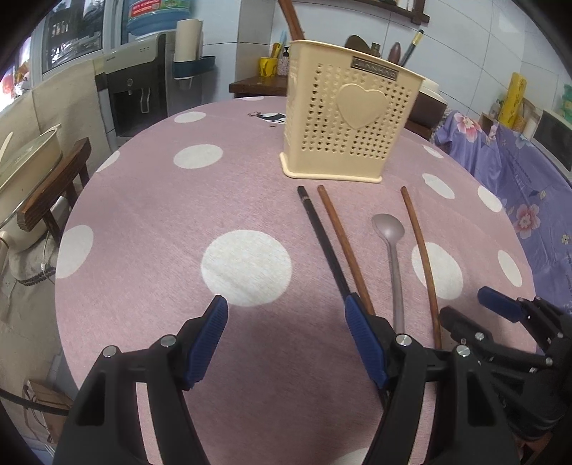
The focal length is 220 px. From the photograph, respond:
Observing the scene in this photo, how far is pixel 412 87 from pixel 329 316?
9.47 inches

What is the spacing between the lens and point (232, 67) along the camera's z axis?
2.182 feet

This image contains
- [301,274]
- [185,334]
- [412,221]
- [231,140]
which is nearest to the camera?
[185,334]

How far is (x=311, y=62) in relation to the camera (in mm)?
146

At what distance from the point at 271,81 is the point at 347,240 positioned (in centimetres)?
86.9

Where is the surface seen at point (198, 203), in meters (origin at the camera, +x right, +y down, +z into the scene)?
(-0.088, -0.037, 0.205)

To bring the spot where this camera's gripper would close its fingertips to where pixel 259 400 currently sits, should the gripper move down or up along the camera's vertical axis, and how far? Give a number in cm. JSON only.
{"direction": "down", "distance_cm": 5.9}

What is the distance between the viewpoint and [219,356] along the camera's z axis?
119 millimetres

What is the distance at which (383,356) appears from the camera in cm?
6.3

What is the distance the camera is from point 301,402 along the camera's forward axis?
0.105 metres

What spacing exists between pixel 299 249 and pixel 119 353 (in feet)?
0.489

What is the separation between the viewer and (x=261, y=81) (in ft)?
2.395

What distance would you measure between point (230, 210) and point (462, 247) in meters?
0.276

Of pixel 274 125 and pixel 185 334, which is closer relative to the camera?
pixel 185 334

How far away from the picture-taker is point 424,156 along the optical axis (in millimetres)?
380

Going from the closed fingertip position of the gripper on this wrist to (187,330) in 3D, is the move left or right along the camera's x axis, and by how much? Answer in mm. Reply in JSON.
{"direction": "left", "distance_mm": 38}

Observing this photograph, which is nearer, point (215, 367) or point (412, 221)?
point (215, 367)

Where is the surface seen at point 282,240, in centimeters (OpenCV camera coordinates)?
(-0.3, 0.0, 18.6)

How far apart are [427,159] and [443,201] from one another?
16.6cm

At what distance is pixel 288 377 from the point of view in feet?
0.378

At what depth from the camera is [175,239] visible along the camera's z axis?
0.173m

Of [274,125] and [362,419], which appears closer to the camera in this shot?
[362,419]

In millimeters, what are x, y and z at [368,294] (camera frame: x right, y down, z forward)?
(63, 41, 156)

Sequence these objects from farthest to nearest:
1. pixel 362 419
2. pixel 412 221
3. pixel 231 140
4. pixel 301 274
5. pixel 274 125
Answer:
pixel 274 125, pixel 231 140, pixel 412 221, pixel 301 274, pixel 362 419

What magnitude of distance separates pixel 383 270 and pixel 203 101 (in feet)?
3.336

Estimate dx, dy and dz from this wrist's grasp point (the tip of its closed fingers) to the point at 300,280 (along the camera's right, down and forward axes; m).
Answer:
(0.011, -0.005, 0.031)

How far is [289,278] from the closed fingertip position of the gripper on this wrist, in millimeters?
33
